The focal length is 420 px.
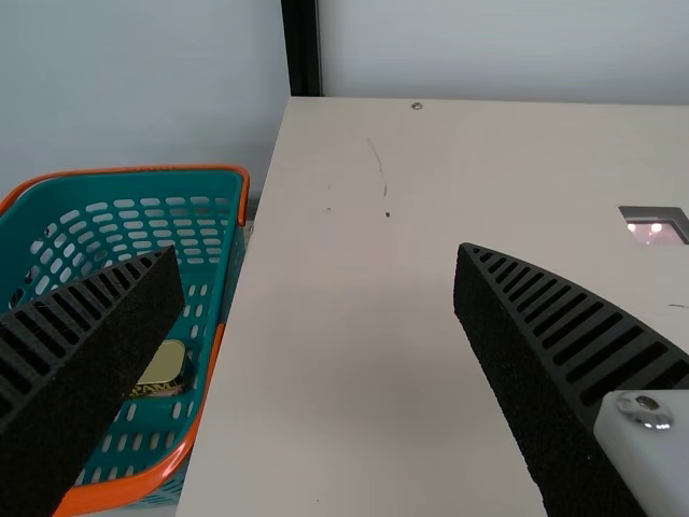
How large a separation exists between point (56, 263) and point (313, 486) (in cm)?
46.3

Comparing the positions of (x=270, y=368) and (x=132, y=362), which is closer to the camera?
(x=132, y=362)

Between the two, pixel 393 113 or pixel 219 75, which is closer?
pixel 393 113

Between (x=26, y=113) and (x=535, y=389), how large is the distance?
81.3 centimetres

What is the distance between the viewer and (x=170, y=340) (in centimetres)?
51.6

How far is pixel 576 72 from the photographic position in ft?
1.83

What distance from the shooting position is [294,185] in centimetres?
44.1

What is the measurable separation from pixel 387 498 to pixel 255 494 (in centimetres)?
8.0

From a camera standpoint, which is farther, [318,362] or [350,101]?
[350,101]

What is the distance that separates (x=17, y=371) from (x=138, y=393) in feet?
1.62

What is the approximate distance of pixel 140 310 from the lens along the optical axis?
0.10 metres

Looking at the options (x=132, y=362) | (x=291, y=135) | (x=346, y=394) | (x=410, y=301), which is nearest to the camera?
(x=132, y=362)

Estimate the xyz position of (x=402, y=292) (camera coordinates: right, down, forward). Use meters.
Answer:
(0.048, 0.034, 0.351)

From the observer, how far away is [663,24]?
0.51m

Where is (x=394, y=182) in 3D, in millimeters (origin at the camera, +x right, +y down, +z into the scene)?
(53, -73, 443)

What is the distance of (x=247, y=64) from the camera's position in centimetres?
58.2

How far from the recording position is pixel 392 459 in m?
0.27

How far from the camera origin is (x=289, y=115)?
53.0 cm

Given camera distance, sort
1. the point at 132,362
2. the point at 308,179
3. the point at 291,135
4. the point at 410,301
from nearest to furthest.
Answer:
the point at 132,362, the point at 410,301, the point at 308,179, the point at 291,135

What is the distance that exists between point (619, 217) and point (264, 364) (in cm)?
36.2

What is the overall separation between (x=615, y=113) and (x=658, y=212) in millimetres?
184

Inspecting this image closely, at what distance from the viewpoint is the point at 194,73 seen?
0.59 metres

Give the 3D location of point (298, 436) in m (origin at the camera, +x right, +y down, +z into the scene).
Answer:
(-0.030, 0.122, 0.275)
